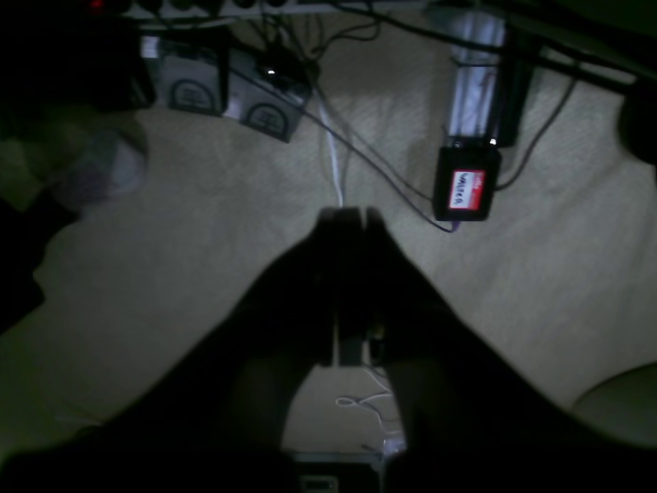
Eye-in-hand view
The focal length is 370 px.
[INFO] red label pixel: x=465, y=187
